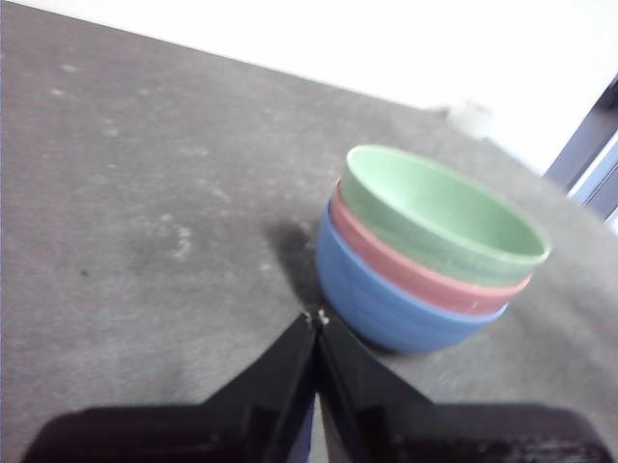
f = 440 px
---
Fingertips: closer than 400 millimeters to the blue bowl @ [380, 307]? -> yes
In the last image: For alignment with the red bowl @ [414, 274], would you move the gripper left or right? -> The lateral correction needed for the red bowl @ [414, 274] is to the right.
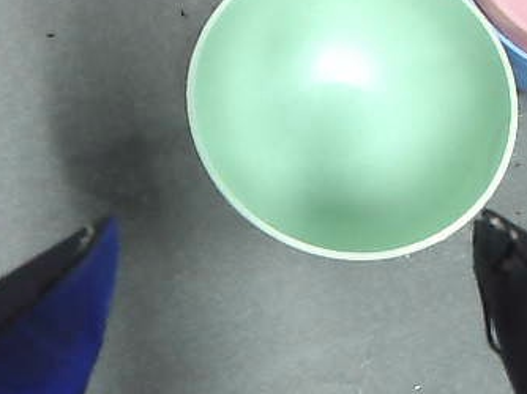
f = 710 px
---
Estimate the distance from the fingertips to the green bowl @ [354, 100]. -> Distance from the claw tips to the green bowl @ [354, 100] is estimated at 262 millimeters.
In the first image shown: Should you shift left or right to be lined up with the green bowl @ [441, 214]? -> Measured against the claw, the green bowl @ [441, 214] lies right.
